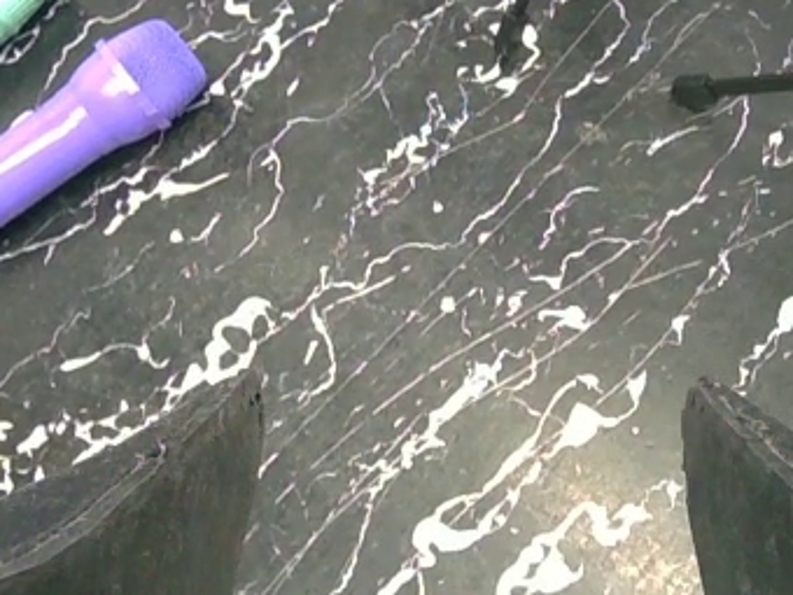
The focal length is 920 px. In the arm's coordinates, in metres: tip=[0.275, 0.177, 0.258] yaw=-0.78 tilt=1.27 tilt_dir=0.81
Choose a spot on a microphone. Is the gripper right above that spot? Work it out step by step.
Microphone: at (136, 82)
Where the gripper would land: (519, 563)
Offset right in the image ~ -0.172 m
Offset up in the image ~ 0.208 m
Image right, in the arm's axes = (cos(yaw), sin(yaw)) = (cos(-0.78), sin(-0.78)) = (0.711, -0.703)
Image up, in the arm's axes = (-sin(yaw), cos(yaw)) = (0.703, 0.711)
Move = offset right * image right + offset up * image up = -0.172 * (0.711, -0.703) + 0.208 * (0.703, 0.711) = (0.024, 0.269) m
New position = tip + move = (0.275, 0.177) + (0.024, 0.269) = (0.299, 0.446) m
Length of the move = sqrt(0.024**2 + 0.269**2) = 0.270 m
Lined up (within 0.02 m)? 0.270 >= 0.02, so no
